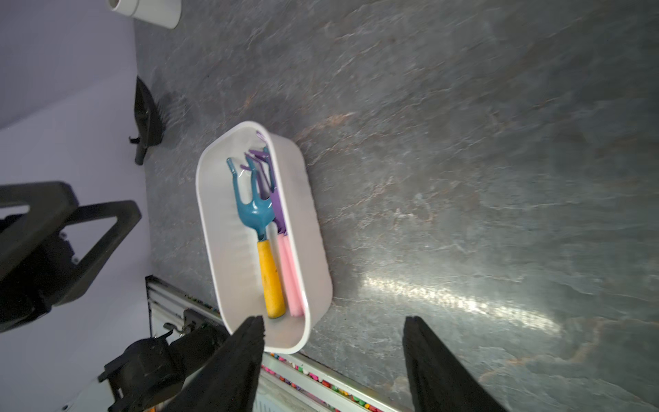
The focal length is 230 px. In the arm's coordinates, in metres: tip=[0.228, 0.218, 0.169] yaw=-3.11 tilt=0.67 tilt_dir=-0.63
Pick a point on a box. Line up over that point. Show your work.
Box: at (311, 220)
Going straight down, the gripper lands at: (418, 245)
Offset right in the picture ≈ -0.118 m
Offset up in the picture ≈ 0.016 m
Picture right, in the arm's axes = (cos(yaw), sin(yaw)) = (cos(-3.11), sin(-3.11)) = (-1.000, -0.032)
Picture up, in the arm's axes = (-sin(yaw), cos(yaw)) = (0.032, -1.000)
Move = offset right × picture right + offset up × picture up = -0.118 × (-1.000, -0.032) + 0.016 × (0.032, -1.000) = (0.119, -0.012) m
New position = tip + move = (0.228, 0.218) + (0.119, -0.012) = (0.347, 0.206) m
Distance to move = √(0.119² + (-0.012)²) = 0.120 m
Lined up to begin with (within 0.02 m)? 0.120 ≥ 0.02, so no
